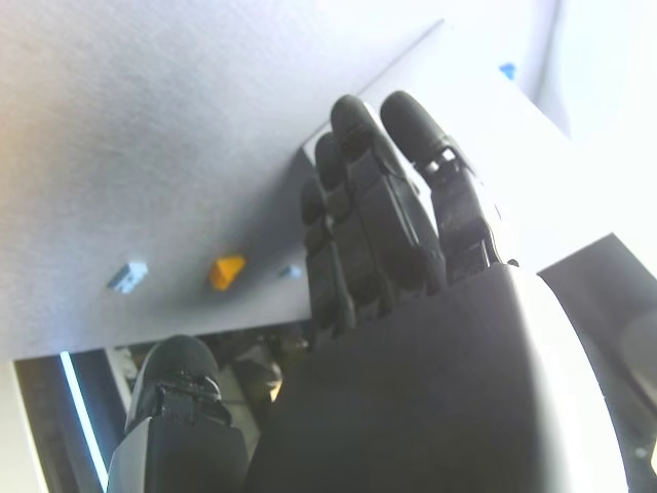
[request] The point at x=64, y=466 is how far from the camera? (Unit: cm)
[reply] 47.1 cm
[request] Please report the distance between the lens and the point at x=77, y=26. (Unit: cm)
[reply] 13.6 cm
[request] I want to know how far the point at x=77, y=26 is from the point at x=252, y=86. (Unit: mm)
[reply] 88 mm
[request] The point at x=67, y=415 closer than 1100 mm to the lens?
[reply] yes
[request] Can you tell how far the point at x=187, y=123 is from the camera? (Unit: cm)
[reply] 20.5 cm
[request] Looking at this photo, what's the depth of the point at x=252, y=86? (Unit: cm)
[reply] 20.6 cm
